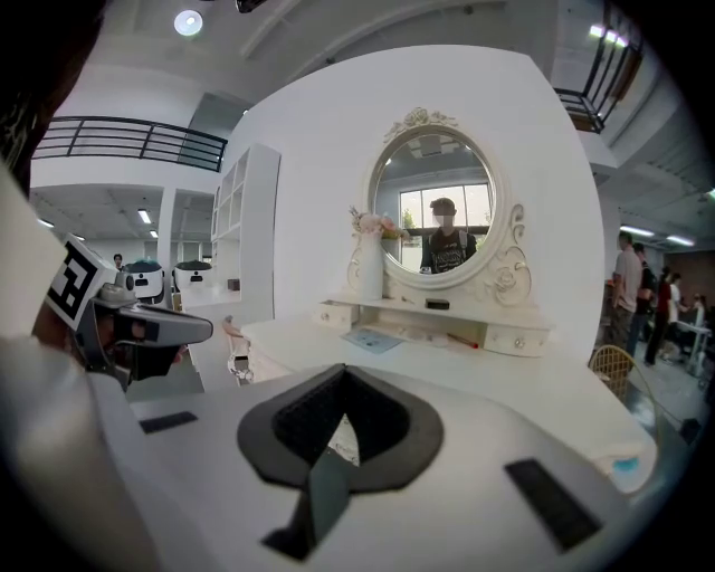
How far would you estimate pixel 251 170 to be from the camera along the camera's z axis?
0.91m

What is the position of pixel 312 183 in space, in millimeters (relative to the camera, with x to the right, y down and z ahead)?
(-231, -574, 849)

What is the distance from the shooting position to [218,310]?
854 millimetres

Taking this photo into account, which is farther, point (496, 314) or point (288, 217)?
point (288, 217)

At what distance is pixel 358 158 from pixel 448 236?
52.8cm

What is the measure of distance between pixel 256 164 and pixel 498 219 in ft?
4.52

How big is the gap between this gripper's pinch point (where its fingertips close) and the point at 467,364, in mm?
350

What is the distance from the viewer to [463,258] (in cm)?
48.9

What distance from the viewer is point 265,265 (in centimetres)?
108.9

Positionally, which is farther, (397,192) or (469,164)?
(397,192)

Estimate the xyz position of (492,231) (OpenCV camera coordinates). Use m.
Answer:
(0.418, -0.163, 0.411)

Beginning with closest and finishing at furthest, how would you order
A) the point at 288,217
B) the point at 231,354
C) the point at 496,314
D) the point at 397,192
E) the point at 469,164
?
the point at 496,314, the point at 469,164, the point at 397,192, the point at 231,354, the point at 288,217

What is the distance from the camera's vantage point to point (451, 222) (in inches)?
20.01

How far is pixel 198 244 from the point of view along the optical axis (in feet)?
9.40

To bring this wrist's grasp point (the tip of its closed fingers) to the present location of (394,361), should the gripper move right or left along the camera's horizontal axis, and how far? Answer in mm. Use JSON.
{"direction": "right", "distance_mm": 98}

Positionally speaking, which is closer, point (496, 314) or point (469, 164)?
point (496, 314)

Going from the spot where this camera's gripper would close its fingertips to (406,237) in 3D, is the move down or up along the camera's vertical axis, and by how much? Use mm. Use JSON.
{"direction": "up", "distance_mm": 238}

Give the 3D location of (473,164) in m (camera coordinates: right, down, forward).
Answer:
(0.410, -0.416, 0.432)

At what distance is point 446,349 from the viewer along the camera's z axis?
1.276 feet

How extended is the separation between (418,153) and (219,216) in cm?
165.4

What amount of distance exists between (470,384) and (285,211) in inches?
48.40

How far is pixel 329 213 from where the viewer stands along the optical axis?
78.5 cm

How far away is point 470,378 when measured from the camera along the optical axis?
26.4 cm

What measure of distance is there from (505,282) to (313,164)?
106.0 cm

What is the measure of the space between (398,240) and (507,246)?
0.38 meters

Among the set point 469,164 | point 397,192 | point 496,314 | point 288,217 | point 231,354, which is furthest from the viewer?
point 288,217

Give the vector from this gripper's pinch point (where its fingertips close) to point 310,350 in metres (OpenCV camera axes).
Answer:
(-0.100, 0.105, 0.287)
